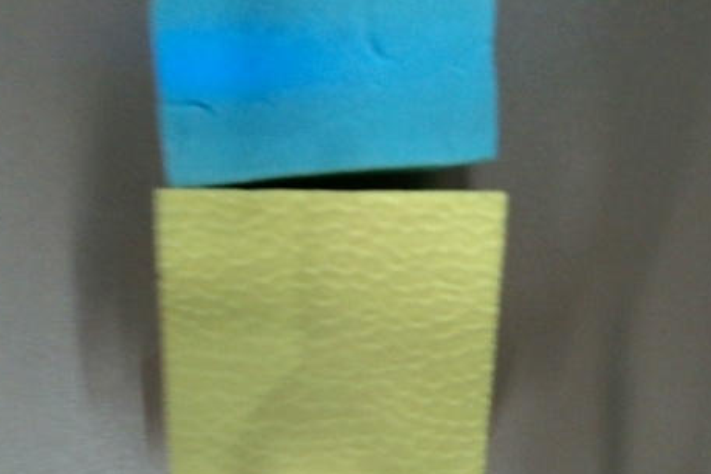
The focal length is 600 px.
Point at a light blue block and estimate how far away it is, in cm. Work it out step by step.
Position in the image: (309, 61)
Edges: (156, 67), (493, 63)
Span in pixels = sqrt((493 - 156)^2 + (67 - 63)^2) = 337 px
True span ≈ 5.7 cm
Depth = focal length * true span / span in pixels = 600 * 5.7 / 337 = 10.1 cm
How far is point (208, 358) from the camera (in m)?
0.107
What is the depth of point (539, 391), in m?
0.180
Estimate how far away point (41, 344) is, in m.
0.167
